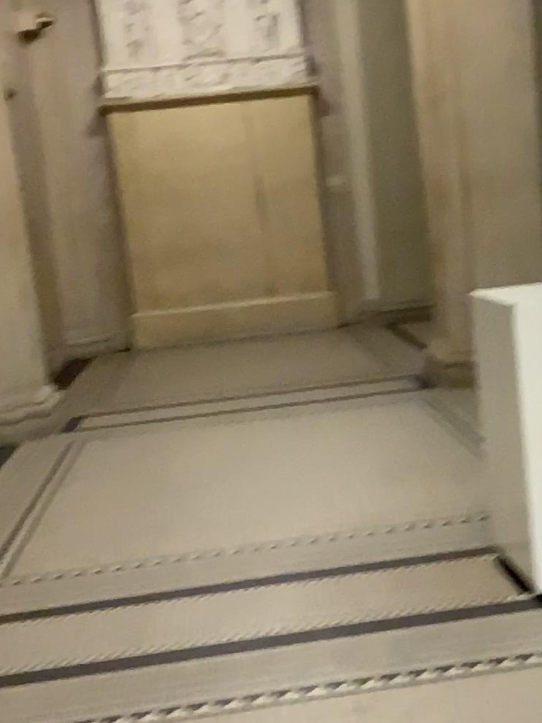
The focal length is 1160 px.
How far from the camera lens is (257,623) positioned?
3929mm

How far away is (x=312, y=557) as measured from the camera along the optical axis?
452 centimetres

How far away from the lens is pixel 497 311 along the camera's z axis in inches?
149

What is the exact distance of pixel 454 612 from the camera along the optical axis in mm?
3816

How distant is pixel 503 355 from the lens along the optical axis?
379cm

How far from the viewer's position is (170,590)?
4.34m

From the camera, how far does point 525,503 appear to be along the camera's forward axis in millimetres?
3807
